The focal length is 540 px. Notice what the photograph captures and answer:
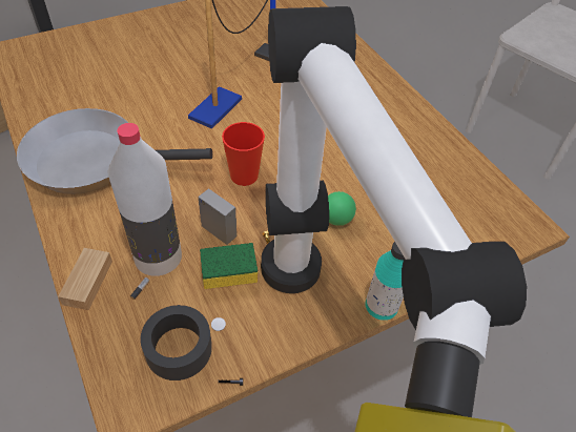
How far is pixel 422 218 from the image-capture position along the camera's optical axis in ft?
1.75

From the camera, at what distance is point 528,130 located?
2.43 m

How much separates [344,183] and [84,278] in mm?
548

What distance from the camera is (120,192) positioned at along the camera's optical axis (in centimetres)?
81.4

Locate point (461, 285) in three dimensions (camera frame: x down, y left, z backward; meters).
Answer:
(0.063, -0.159, -0.498)

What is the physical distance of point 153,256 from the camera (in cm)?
93.4

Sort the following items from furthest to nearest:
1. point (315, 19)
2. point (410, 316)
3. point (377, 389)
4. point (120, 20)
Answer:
1. point (377, 389)
2. point (120, 20)
3. point (315, 19)
4. point (410, 316)

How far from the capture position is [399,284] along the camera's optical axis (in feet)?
2.81

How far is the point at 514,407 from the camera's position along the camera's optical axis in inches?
63.78

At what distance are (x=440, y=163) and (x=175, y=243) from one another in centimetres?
61.4

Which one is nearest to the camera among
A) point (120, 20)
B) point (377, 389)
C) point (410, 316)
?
point (410, 316)

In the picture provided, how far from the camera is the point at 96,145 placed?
1.18 metres

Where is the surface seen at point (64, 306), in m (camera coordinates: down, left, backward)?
(0.157, 0.387, -0.931)

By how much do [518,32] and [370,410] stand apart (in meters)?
1.99

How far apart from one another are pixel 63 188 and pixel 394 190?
2.437 feet

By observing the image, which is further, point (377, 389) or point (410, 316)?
point (377, 389)

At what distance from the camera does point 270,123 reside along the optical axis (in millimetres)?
1260

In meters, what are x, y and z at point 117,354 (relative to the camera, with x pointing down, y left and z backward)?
(0.227, 0.279, -0.879)

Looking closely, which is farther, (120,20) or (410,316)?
(120,20)

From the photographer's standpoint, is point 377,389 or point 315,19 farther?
point 377,389

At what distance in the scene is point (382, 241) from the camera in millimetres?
1055

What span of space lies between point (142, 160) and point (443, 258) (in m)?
0.47

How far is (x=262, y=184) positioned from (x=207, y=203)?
186mm
